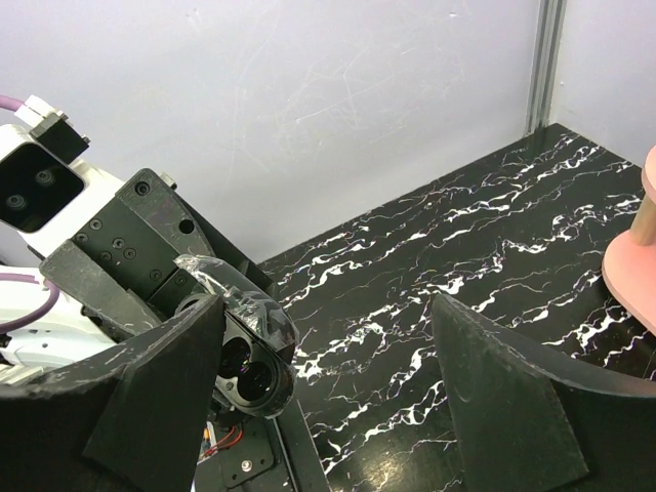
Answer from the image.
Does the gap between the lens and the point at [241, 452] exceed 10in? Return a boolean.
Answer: true
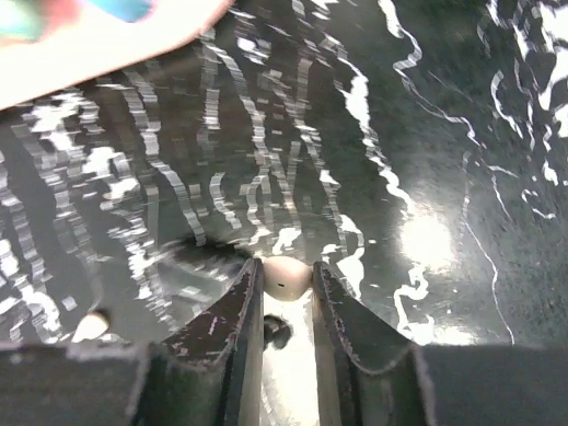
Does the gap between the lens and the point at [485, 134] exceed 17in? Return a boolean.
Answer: false
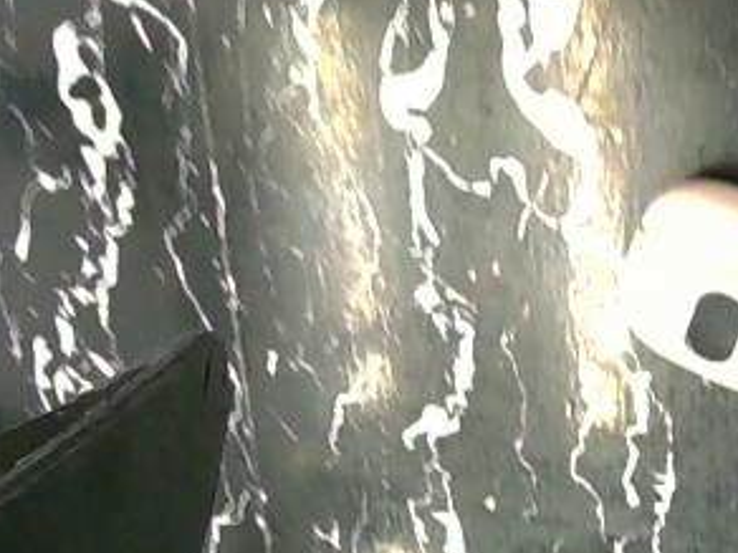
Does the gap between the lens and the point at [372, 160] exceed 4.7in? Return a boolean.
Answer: true
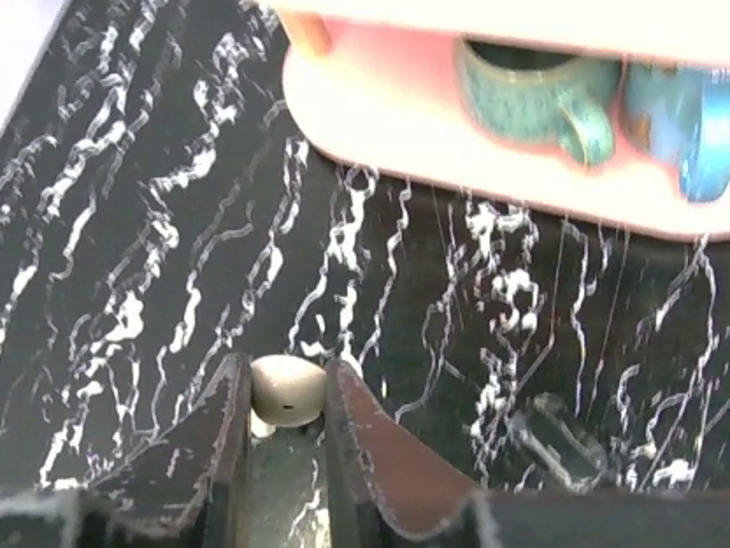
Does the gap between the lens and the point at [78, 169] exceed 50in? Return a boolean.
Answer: false
